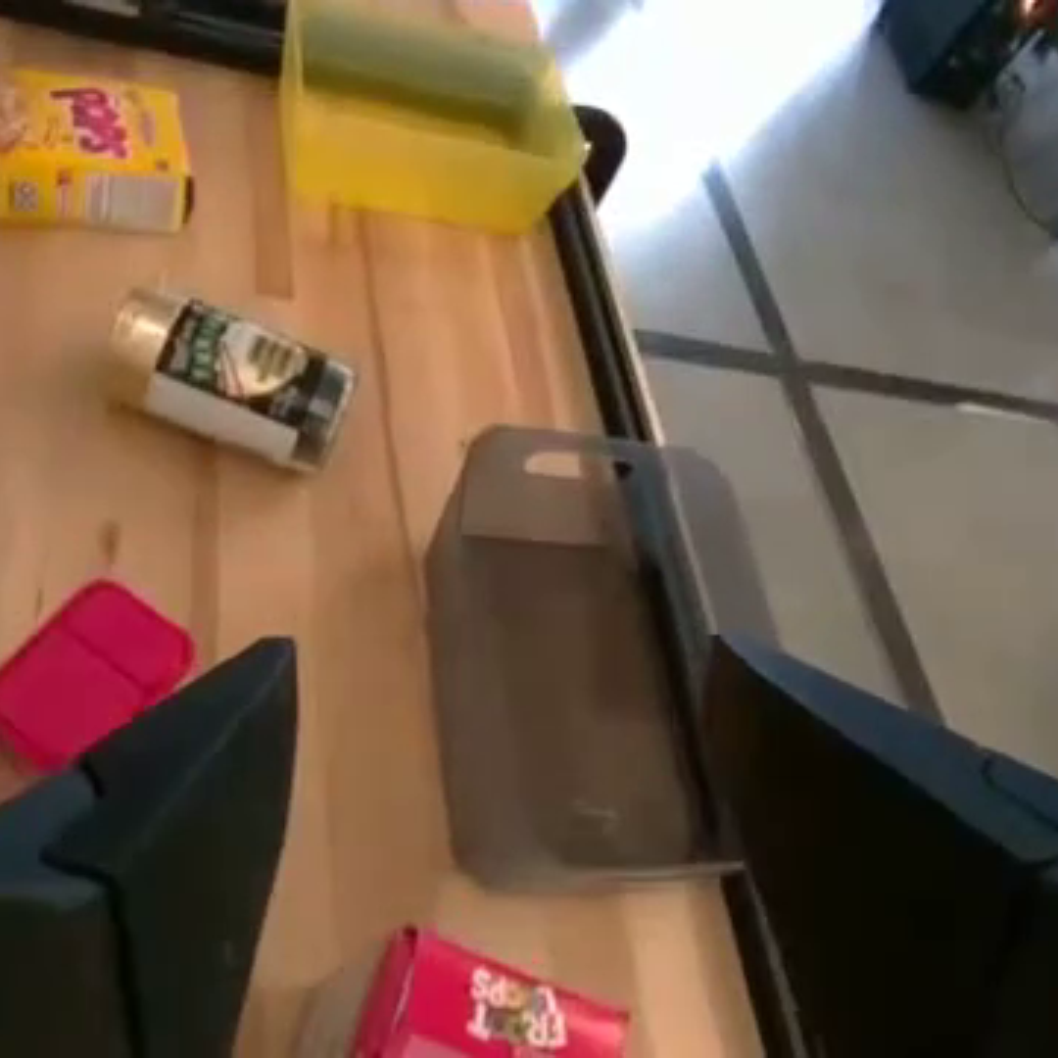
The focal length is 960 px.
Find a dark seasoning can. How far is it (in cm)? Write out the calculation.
Location: (213, 371)
Opposite edges: (113, 333), (339, 423)
Apparent size = sqrt((339 - 113)^2 + (423 - 333)^2) = 243 px
Real size: about 10.9 cm
Distance = focal length * real size / apparent size = 960 * 10.9 / 243 = 43.1 cm
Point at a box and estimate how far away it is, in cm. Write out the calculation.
Location: (63, 145)
Opposite edges: (62, 222), (72, 78)
Apparent size = sqrt((72 - 62)^2 + (222 - 78)^2) = 144 px
Real size: about 8.0 cm
Distance = focal length * real size / apparent size = 960 * 8.0 / 144 = 53.3 cm
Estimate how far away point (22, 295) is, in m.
0.485
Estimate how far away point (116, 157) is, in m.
0.498
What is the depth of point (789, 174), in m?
2.544
